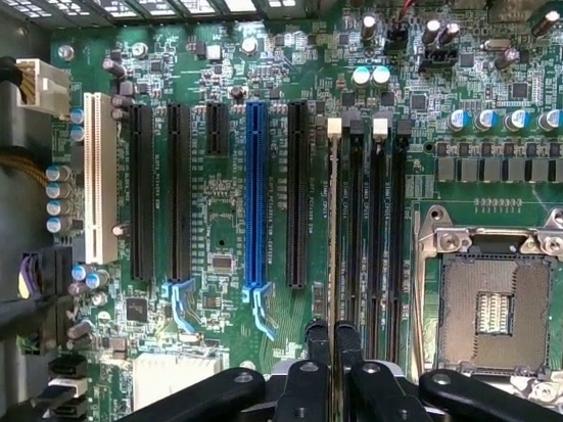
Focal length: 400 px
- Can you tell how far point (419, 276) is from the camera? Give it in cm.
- 19.2 centimetres.
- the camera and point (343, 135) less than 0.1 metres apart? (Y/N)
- N.
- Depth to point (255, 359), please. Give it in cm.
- 20.9 centimetres.
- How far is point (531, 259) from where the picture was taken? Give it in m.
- 0.183 metres.
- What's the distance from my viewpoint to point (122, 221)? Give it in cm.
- 21.5 centimetres.
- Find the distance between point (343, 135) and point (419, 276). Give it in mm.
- 78 millimetres.
